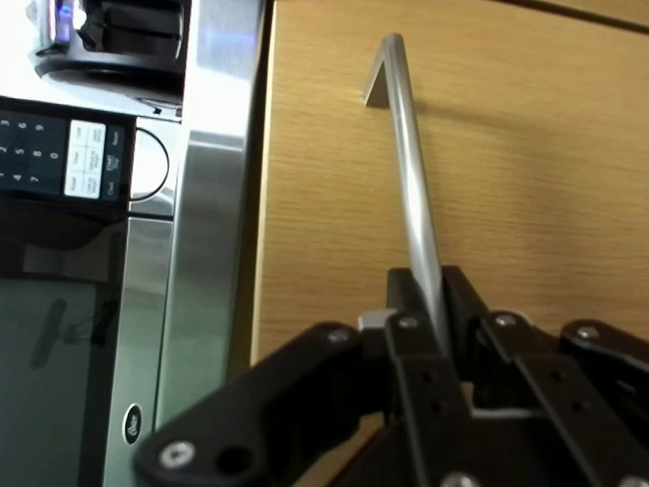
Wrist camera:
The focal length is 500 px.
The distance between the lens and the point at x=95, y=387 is 46.2cm.
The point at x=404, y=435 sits 8.4cm from the camera.
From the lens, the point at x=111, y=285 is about 46.1cm away.
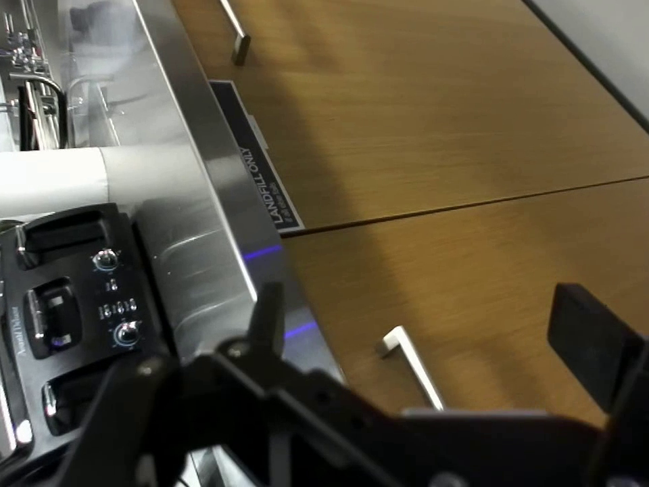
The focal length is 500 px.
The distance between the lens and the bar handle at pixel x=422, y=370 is 32.7cm.
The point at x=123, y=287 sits 52.7cm from the camera.
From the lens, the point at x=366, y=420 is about 8.6cm away.
